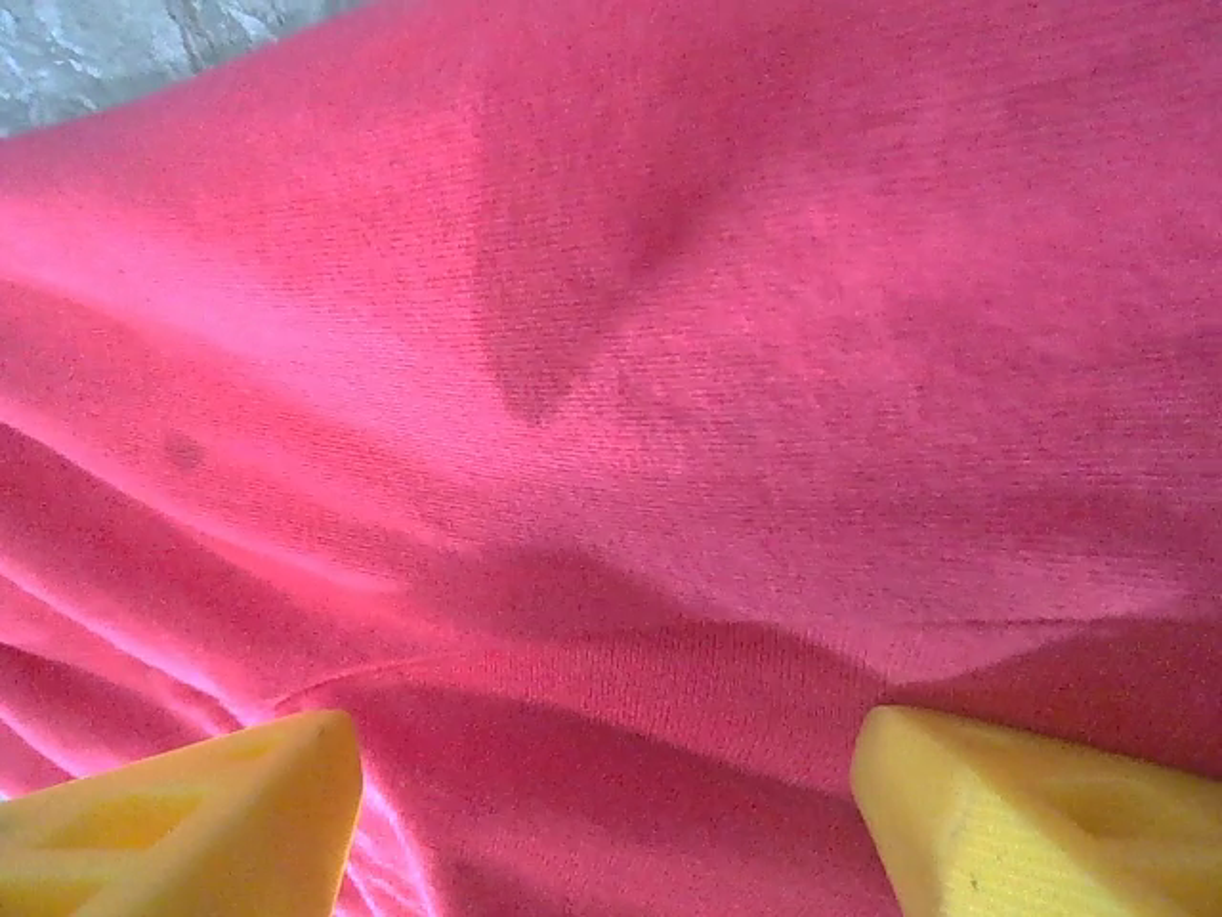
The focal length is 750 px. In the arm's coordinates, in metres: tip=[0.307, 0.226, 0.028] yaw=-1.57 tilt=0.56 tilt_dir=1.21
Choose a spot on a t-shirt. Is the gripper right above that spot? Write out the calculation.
T-shirt: pixel (726, 344)
Going straight down, the gripper lands at: (648, 714)
Gap right in the picture ~ 0.013 m
Gap up in the picture ~ 0.050 m
Picture right, in the arm's axes = (cos(yaw), sin(yaw)) = (cos(-1.57), sin(-1.57)) = (0.001, -1.000)
Picture up, in the arm's axes = (-sin(yaw), cos(yaw)) = (1.000, 0.001)
Move = gap right * picture right + gap up * picture up = 0.013 * (0.001, -1.000) + 0.050 * (1.000, 0.001) = (0.050, -0.013) m
Goal = tip + move = (0.307, 0.226) + (0.050, -0.013) = (0.357, 0.213) m
Distance to move = sqrt(0.050**2 + (-0.013)**2) = 0.052 m
Lined up (within 0.02 m)? 0.052 >= 0.02, so no
